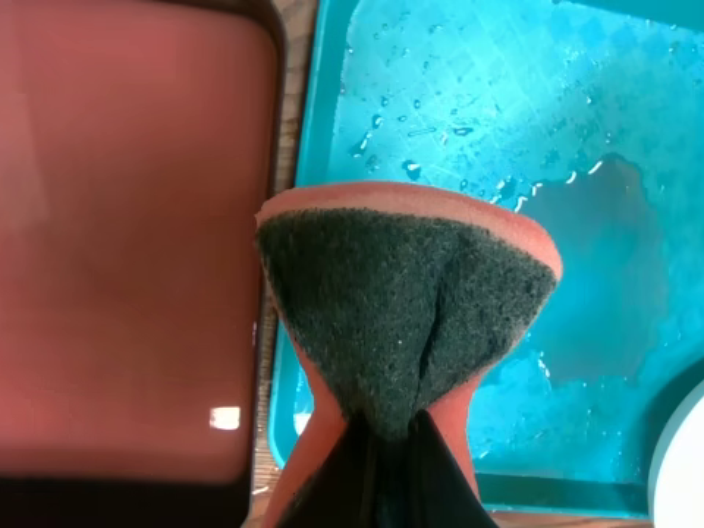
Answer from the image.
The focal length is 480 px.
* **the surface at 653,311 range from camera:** 268 millimetres
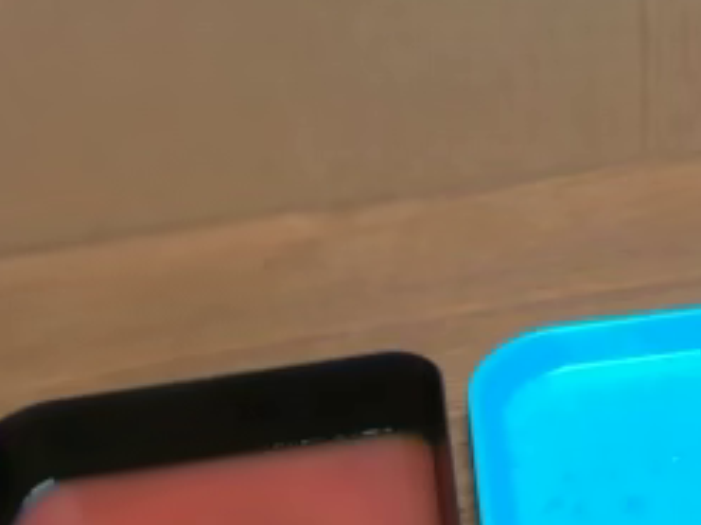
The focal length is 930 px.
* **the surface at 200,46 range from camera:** 591 millimetres
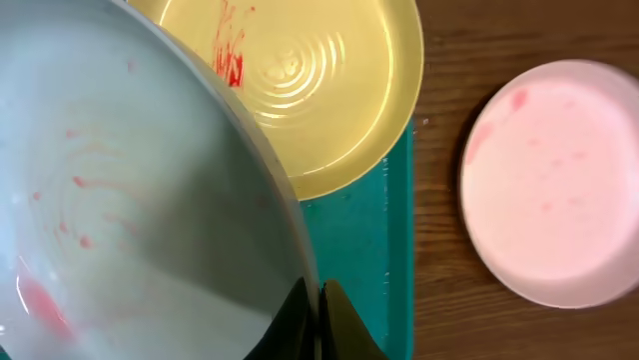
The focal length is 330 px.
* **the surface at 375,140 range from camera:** 221 millimetres
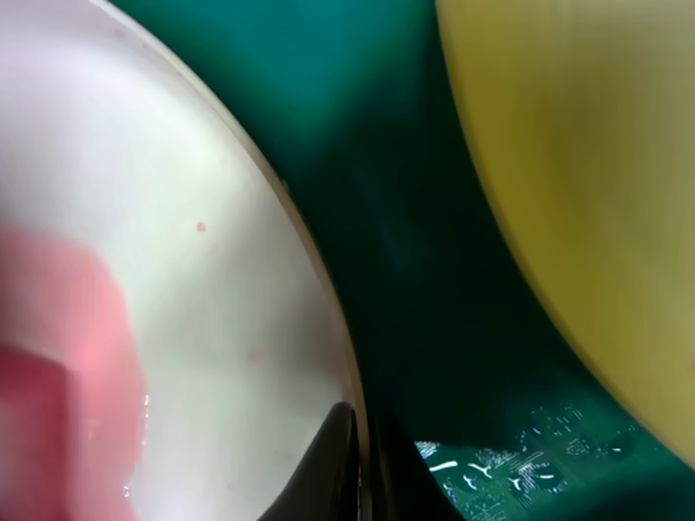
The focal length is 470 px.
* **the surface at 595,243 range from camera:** 77 millimetres
